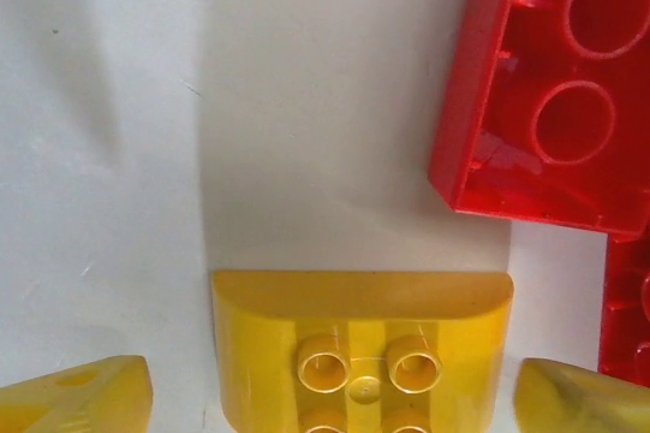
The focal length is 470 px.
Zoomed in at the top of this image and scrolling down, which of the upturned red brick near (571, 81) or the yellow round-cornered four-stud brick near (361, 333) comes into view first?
the upturned red brick
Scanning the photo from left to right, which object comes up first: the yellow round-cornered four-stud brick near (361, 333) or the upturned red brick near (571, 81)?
the yellow round-cornered four-stud brick
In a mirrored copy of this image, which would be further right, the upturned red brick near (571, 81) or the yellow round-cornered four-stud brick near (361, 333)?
the yellow round-cornered four-stud brick
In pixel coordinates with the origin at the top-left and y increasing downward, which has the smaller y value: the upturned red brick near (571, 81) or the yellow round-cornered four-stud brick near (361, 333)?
the upturned red brick
